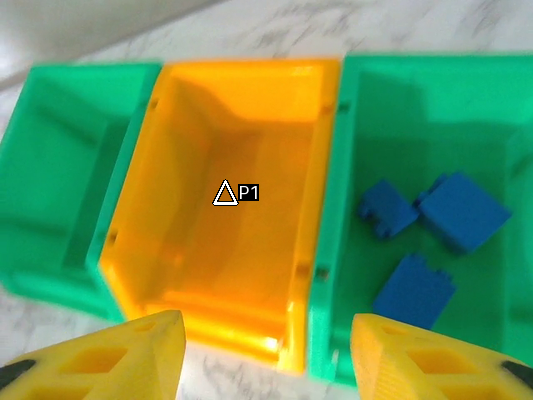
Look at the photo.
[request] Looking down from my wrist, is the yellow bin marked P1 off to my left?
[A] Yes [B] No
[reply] A
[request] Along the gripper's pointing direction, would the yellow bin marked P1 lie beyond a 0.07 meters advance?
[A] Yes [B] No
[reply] A
